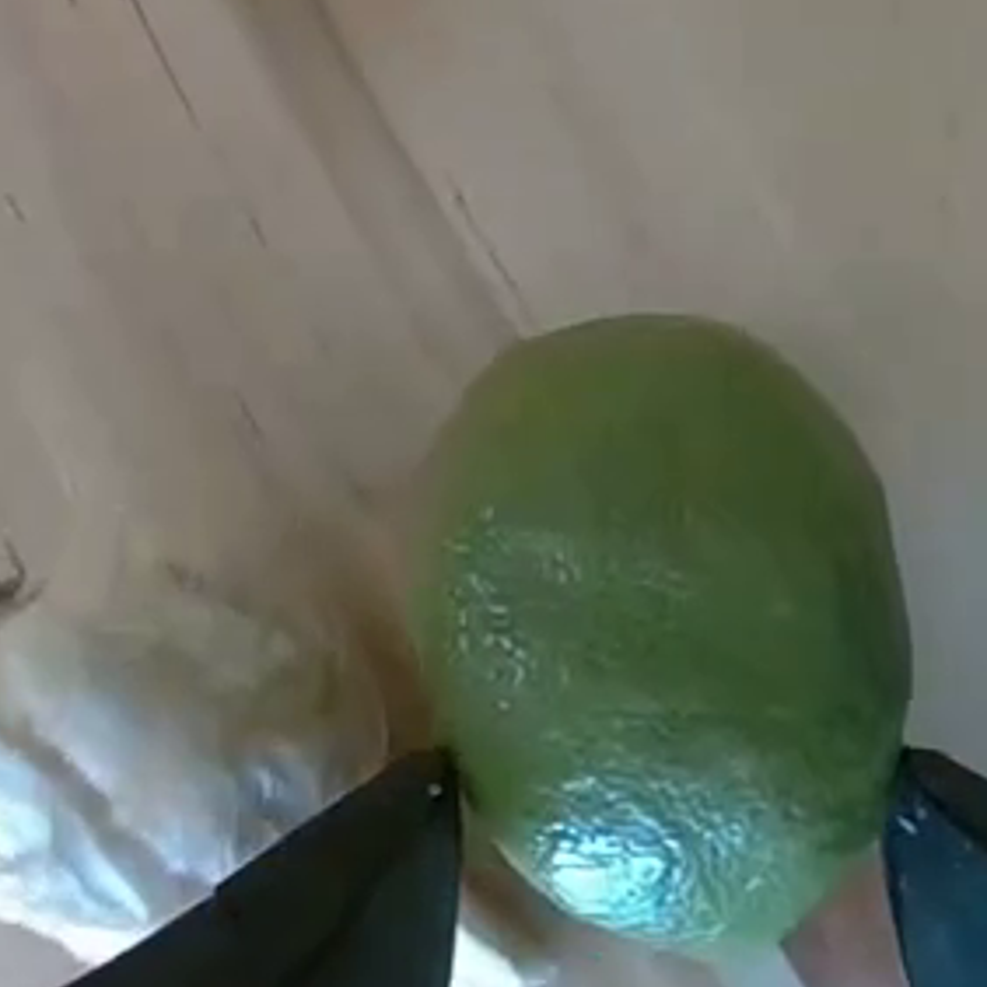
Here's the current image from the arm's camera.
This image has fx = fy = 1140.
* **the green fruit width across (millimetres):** 42
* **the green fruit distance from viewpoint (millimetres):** 93
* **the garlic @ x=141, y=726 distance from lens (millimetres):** 98
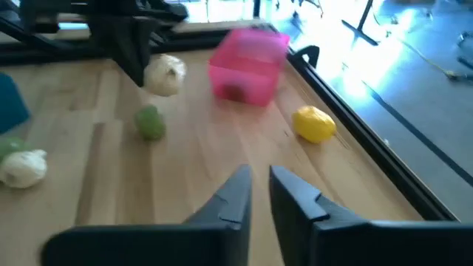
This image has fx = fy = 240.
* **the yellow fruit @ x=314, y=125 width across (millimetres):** 64
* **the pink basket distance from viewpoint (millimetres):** 544
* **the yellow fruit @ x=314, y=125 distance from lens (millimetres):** 355
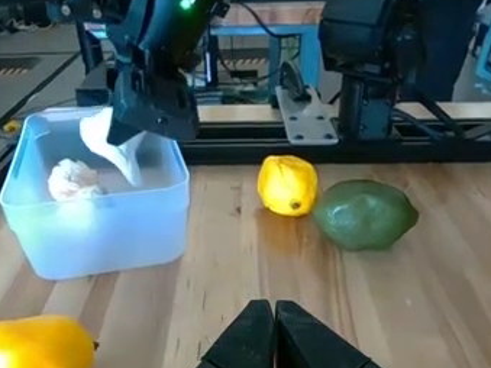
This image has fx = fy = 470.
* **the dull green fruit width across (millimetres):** 61
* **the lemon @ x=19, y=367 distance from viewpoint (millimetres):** 225
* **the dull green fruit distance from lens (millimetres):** 337
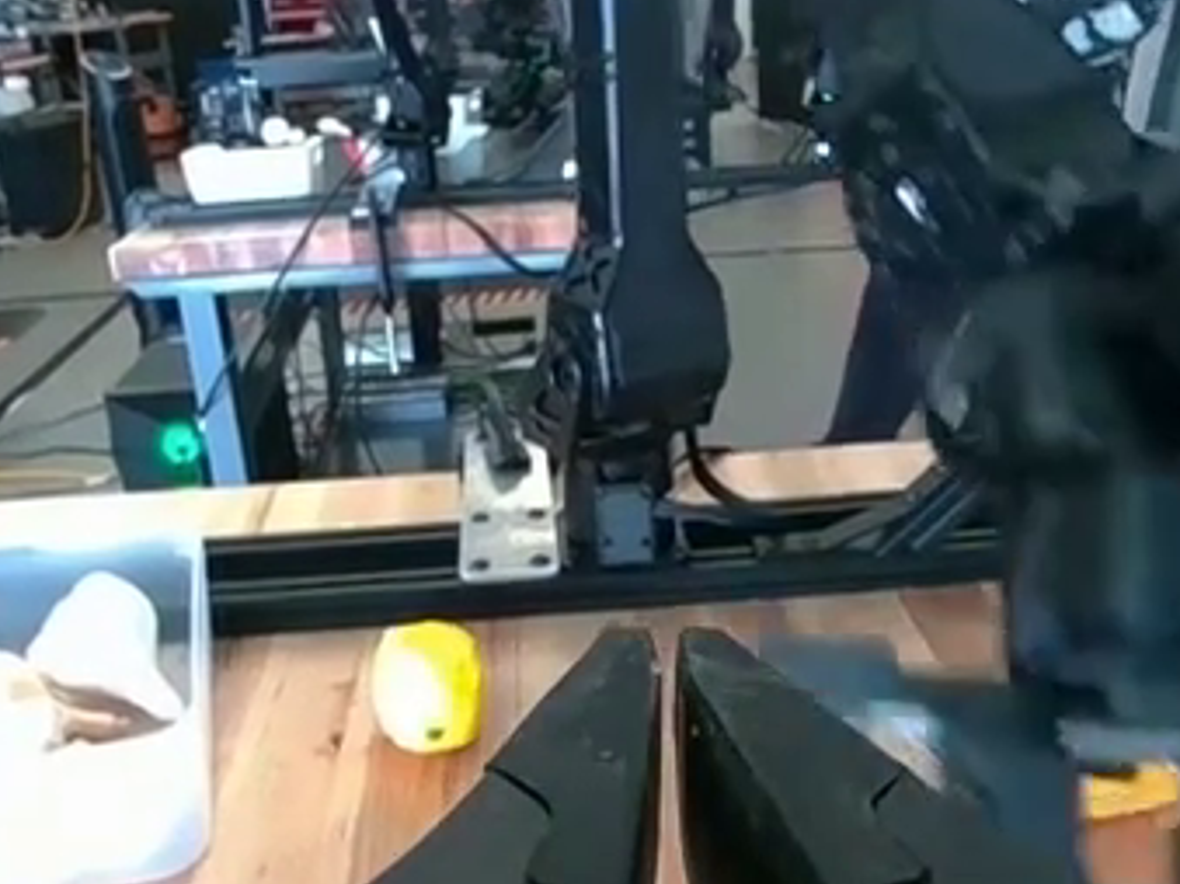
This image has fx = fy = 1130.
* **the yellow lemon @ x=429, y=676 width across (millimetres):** 45
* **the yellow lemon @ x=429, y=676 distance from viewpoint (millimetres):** 452
